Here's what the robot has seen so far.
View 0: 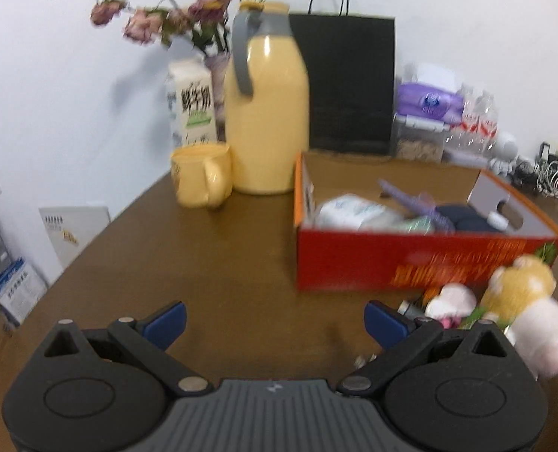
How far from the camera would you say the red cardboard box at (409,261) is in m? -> 0.218
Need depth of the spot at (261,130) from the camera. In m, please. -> 0.393
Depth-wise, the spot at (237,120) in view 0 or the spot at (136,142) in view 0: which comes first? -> spot at (237,120) in view 0
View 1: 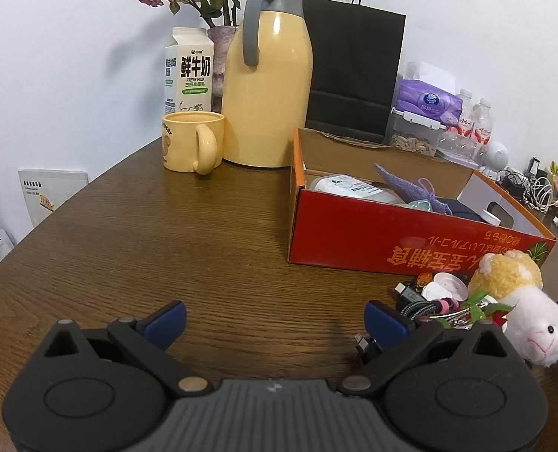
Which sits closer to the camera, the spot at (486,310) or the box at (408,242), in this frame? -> spot at (486,310)
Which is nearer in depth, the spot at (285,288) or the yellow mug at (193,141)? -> spot at (285,288)
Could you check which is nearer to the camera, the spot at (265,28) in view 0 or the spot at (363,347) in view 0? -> spot at (363,347) in view 0
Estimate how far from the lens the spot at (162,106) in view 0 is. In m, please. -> 0.628
